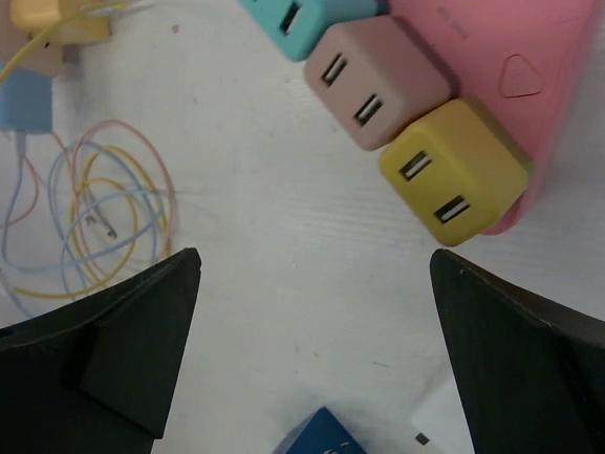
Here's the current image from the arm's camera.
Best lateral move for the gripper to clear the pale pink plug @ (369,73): left.
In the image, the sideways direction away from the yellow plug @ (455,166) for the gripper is left.
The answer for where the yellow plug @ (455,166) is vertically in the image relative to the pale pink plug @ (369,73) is down.
